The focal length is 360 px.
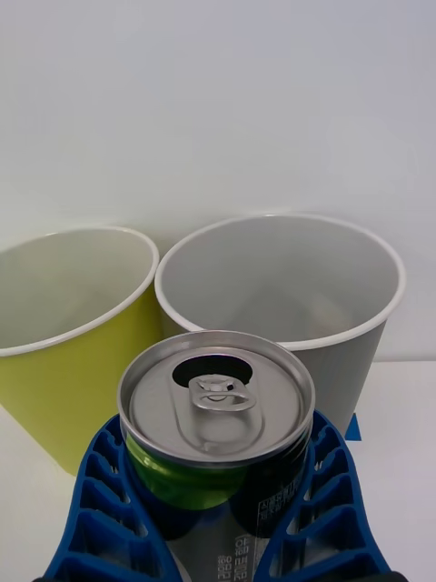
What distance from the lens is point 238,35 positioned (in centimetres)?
30.0

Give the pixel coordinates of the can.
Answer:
[216, 415]

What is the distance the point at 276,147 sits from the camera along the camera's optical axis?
1.147 ft

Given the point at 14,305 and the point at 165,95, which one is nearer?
the point at 165,95

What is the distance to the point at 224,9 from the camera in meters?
0.290

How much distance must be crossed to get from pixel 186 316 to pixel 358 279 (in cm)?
17.5

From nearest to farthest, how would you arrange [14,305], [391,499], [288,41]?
[288,41] < [391,499] < [14,305]

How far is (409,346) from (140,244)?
381mm

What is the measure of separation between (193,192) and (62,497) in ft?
1.190

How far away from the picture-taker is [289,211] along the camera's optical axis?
0.388 meters

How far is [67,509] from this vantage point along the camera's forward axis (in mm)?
375

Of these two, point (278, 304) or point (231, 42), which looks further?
point (278, 304)

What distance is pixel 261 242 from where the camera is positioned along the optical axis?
1.316 feet

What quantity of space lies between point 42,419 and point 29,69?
319 mm

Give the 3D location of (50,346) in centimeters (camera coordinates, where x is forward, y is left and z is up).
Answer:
(25.5, 11.7, -3.8)

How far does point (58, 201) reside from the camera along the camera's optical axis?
399 millimetres

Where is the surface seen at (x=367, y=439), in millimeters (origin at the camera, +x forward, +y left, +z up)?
(406, -175, -168)

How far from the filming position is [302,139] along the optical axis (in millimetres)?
343
